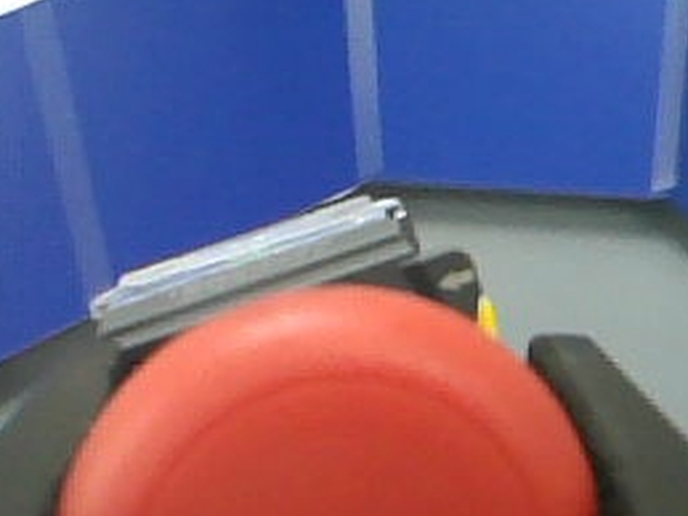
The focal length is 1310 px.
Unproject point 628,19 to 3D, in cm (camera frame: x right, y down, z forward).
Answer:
(32.8, -27.3, 149.2)

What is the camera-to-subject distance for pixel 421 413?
3.63 inches

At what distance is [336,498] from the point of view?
0.09m

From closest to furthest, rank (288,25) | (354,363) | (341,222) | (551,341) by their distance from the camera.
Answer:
(354,363), (551,341), (341,222), (288,25)

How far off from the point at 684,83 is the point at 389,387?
1510 millimetres

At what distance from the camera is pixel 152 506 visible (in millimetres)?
91

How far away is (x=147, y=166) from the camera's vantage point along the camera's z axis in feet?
4.93

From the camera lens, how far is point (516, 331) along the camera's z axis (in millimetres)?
1613

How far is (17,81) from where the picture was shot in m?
1.35

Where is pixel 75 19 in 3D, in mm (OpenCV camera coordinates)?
(-280, -247, 1346)

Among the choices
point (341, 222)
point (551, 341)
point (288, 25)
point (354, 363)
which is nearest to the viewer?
point (354, 363)

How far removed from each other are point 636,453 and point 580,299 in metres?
1.56

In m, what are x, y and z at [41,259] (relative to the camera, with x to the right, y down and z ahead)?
(-0.342, 0.001, 1.490)

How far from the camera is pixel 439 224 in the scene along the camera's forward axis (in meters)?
1.77

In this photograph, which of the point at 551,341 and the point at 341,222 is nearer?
the point at 551,341

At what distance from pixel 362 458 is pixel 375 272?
7.43 inches

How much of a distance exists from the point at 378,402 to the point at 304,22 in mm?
1457

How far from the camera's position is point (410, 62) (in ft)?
5.25

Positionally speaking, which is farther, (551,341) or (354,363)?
(551,341)

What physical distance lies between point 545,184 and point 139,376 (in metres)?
1.61

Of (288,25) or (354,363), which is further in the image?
(288,25)

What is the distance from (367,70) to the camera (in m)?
1.61

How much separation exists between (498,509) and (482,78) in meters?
1.52
